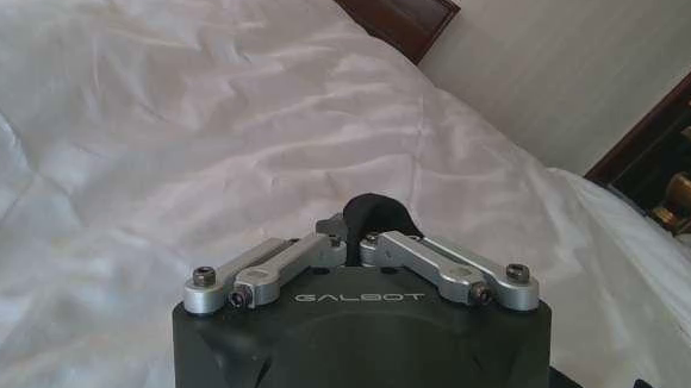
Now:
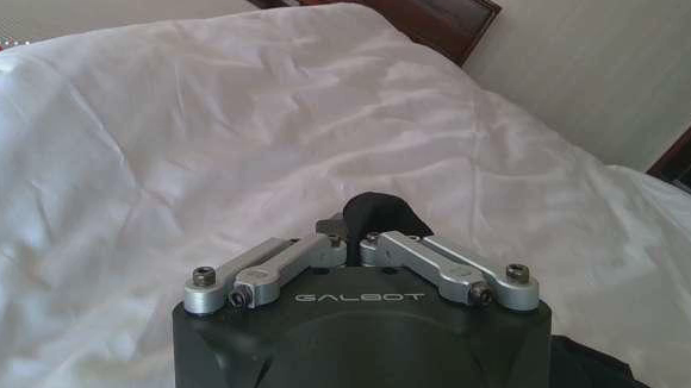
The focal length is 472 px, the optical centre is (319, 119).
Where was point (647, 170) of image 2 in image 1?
[585, 174]
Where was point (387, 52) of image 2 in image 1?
[340, 44]
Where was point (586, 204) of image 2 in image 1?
[523, 205]
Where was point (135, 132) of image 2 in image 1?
[33, 110]
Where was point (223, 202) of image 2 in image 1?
[133, 192]
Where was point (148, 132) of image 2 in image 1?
[50, 111]
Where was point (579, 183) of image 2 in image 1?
[519, 185]
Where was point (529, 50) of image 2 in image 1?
[484, 52]
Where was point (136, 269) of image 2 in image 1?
[14, 265]
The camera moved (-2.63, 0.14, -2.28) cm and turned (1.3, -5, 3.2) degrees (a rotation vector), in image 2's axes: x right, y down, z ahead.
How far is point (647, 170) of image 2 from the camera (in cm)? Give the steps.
Same point in image 1: (585, 174)
Lens distortion: small
Without the rotation = (585, 174) rotated by (-1.3, 5, -3.2) degrees = (646, 171)
Shift in x = 646 - 647 = -1 px, too small to triangulate
Depth by eye: about 323.4 cm
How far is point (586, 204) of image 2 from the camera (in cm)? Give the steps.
Same point in image 1: (523, 205)
Lens distortion: small
Without the rotation = (523, 205) rotated by (-1.3, 5, -3.2) degrees = (580, 207)
Shift in x = 580 - 586 = -6 px, too small to triangulate
Depth by eye: about 92.4 cm
